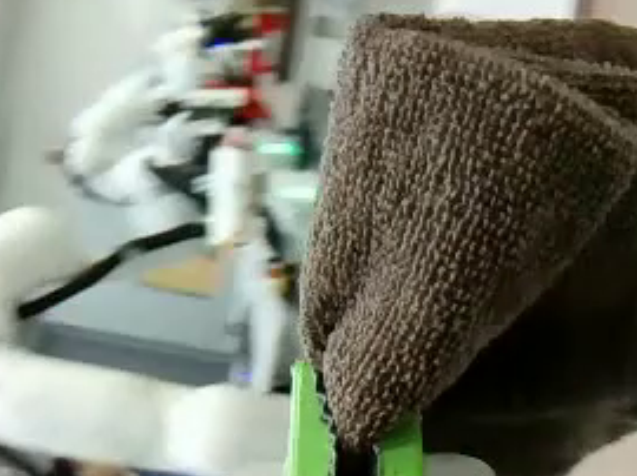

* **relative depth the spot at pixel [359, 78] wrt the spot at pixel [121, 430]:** -80 centimeters
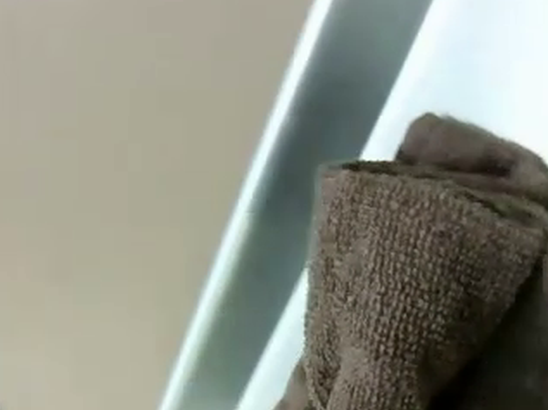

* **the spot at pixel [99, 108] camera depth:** 27 centimeters
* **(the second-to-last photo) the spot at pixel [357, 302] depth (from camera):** 13 centimeters
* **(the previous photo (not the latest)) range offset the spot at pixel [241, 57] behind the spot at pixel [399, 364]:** 236 centimeters
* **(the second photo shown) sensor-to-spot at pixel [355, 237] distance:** 13 centimeters
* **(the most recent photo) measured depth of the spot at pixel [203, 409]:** 22 centimeters
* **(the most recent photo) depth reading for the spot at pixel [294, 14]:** 19 centimeters
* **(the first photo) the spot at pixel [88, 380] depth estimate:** 94 centimeters
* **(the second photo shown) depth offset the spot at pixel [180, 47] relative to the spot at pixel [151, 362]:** -3 centimeters
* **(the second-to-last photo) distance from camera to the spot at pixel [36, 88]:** 548 centimeters
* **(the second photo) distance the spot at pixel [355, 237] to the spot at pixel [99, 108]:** 18 centimeters
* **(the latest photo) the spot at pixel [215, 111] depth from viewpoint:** 22 centimeters
